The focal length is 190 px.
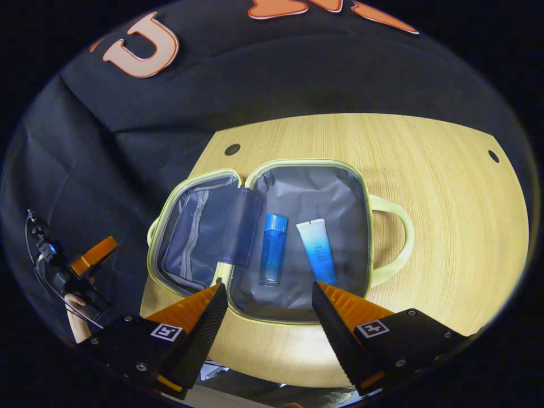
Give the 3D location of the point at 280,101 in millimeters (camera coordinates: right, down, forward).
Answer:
(26, -324, 432)

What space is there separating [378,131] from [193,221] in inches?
21.10

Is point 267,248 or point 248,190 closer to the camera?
point 267,248

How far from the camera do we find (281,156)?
18.03 inches

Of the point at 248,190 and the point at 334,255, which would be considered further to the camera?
the point at 248,190

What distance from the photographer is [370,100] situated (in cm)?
35.7

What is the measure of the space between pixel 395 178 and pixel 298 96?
33.4 centimetres

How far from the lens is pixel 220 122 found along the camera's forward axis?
0.54 metres

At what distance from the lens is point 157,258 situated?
335mm

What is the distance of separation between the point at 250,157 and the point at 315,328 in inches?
19.07

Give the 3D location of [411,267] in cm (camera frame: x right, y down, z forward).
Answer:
(24.2, 11.9, 22.7)

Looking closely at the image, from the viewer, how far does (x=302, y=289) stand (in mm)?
268

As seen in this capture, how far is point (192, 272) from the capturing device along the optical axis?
31.7 centimetres

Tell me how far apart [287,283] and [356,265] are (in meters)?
0.12

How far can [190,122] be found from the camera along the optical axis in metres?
0.53

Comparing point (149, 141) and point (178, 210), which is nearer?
point (178, 210)

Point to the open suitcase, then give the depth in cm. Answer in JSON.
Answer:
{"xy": [195, 187], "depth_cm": 42.9}

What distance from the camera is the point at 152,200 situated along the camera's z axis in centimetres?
74.7
